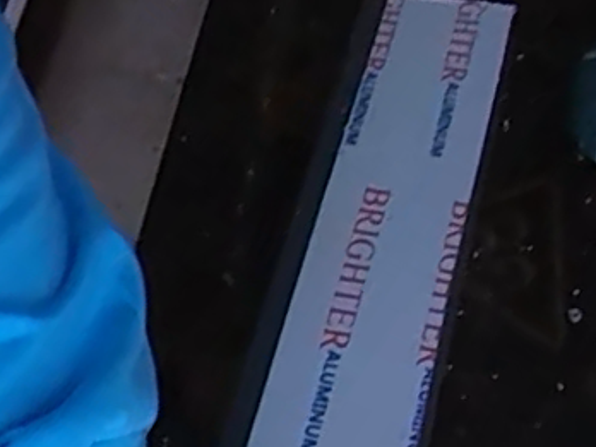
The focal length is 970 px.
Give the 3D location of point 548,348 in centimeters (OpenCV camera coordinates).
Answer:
(11.5, 5.7, 43.3)

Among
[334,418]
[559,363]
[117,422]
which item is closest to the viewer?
[117,422]

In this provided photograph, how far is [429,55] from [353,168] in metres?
0.077

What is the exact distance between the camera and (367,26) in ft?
1.613

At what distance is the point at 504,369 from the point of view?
0.428m

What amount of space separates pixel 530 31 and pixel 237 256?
0.668 feet

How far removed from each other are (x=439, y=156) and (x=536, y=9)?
153 millimetres

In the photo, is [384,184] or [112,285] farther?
[384,184]

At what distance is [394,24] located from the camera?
48.6cm

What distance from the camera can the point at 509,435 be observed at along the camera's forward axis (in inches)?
16.13

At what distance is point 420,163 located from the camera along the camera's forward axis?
432 millimetres

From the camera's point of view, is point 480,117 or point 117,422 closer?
point 117,422

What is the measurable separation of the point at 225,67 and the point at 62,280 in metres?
0.269

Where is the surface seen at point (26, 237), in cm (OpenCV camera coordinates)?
(-8.1, 0.5, 30.2)

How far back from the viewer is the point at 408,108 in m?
0.453

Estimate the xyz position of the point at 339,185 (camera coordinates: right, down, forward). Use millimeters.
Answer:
(19, -16, 431)

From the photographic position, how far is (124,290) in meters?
0.319

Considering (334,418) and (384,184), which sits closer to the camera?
(334,418)

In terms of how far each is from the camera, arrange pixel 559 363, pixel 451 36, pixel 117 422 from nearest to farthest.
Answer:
pixel 117 422 → pixel 559 363 → pixel 451 36

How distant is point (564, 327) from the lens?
43.7 cm

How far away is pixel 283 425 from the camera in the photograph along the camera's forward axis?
36.9 cm

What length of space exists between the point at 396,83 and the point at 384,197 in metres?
0.070

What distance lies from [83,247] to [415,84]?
0.205m
